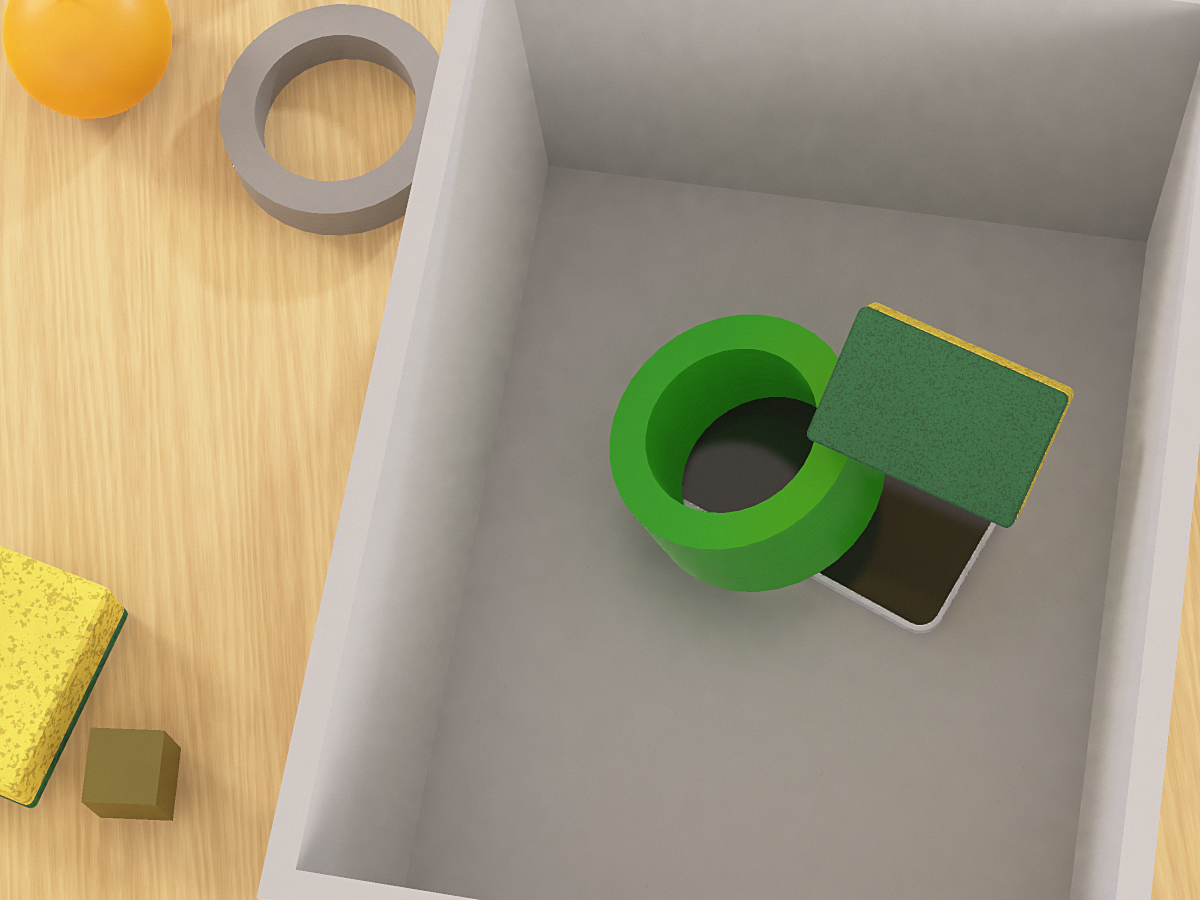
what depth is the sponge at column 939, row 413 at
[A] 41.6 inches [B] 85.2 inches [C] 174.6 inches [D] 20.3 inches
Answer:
[A] 41.6 inches
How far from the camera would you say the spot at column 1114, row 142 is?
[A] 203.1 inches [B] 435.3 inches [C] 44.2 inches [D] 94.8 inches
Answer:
[C] 44.2 inches
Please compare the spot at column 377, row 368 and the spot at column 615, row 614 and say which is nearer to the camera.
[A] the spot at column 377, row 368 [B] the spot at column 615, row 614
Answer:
[A] the spot at column 377, row 368
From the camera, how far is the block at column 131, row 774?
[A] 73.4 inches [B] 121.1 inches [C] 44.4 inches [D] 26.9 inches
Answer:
[C] 44.4 inches
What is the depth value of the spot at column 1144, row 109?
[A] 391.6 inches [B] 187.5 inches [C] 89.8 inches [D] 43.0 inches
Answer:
[D] 43.0 inches
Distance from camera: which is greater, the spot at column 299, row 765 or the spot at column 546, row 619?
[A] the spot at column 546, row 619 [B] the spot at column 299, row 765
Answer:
[A] the spot at column 546, row 619
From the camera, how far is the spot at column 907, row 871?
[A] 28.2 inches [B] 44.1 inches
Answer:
[B] 44.1 inches
